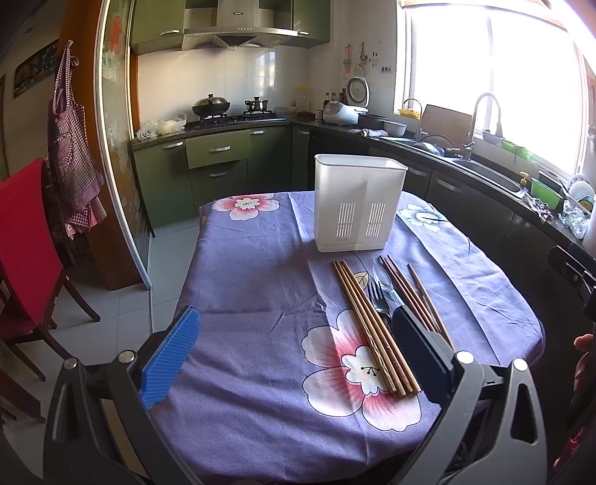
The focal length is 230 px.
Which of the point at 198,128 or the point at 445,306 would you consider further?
the point at 198,128

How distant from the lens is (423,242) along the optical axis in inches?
17.20

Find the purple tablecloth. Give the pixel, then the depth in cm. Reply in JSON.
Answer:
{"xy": [259, 284], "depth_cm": 33.6}

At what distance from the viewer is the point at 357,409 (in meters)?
0.185

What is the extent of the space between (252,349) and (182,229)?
179.6 centimetres

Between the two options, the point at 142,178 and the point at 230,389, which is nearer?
the point at 230,389

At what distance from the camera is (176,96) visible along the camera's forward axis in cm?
158.8

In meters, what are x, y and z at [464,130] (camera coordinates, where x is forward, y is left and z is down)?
(1.000, -1.002, -0.673)

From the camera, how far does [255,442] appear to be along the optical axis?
0.508ft

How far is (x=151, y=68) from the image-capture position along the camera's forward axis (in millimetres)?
1313

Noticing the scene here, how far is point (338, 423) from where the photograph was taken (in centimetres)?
17.2

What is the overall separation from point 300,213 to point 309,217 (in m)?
0.026

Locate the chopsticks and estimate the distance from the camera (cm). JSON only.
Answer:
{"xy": [372, 329], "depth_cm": 26.7}

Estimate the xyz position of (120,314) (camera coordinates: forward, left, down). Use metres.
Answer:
(1.030, 1.056, 0.426)

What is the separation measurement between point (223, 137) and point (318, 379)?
1626 millimetres

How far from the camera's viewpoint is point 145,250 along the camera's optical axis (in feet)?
4.518

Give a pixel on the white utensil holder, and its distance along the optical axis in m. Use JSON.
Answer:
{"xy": [359, 204], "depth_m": 0.352}

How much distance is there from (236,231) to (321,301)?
239mm

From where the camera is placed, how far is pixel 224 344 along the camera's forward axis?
0.814ft

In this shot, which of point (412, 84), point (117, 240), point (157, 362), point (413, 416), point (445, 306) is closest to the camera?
point (157, 362)
